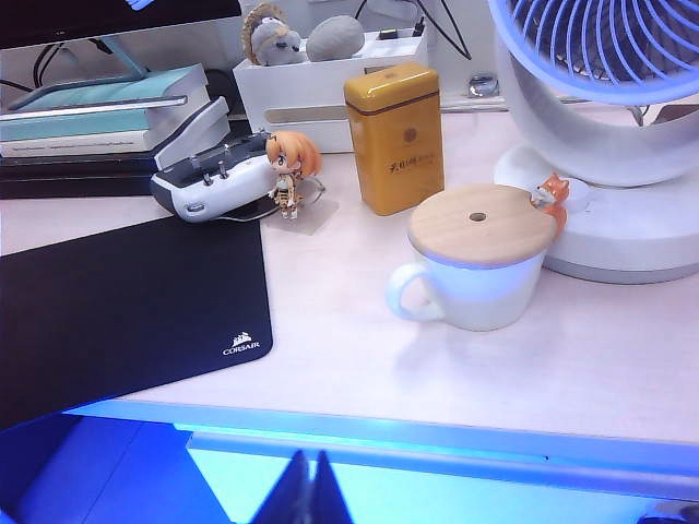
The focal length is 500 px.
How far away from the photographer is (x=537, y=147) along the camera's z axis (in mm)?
445

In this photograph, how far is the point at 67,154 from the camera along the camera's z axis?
0.689 metres

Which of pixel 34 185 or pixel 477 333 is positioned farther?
pixel 34 185

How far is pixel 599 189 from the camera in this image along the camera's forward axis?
1.373ft

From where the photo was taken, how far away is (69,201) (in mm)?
685

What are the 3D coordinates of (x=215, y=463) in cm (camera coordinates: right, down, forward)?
(-11.5, 16.6, 40.8)

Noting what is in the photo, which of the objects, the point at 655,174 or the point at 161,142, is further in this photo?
the point at 161,142

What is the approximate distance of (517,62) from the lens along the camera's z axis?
0.433 meters

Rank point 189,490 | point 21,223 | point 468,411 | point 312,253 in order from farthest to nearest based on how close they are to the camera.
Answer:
point 189,490
point 21,223
point 312,253
point 468,411

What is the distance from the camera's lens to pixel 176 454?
1212mm

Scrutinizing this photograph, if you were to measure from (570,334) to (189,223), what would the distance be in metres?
0.424

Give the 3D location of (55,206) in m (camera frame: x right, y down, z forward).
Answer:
(-0.409, -0.073, 0.679)

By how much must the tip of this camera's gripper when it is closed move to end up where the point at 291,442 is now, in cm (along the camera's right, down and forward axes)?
(-3.9, 9.8, 27.4)

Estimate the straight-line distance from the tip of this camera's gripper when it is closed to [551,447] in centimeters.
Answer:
26.4

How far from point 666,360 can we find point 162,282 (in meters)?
0.432

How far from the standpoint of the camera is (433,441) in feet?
1.081

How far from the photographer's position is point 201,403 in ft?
1.209

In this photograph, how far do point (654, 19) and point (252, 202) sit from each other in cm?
41.6

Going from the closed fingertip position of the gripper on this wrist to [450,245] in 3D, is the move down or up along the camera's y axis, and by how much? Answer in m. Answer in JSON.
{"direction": "up", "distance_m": 0.048}

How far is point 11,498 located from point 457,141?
4.139 feet

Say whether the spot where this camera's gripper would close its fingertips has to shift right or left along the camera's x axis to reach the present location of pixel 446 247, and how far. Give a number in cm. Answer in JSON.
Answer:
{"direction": "right", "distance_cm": 7.1}

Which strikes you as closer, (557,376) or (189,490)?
(557,376)

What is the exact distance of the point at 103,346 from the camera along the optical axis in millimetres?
429

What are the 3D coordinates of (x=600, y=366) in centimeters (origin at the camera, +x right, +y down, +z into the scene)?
(16.6, 7.2, 34.0)

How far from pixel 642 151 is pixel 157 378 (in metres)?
0.427

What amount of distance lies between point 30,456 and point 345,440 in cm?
120.5

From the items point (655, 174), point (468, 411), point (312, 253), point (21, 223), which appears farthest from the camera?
point (21, 223)
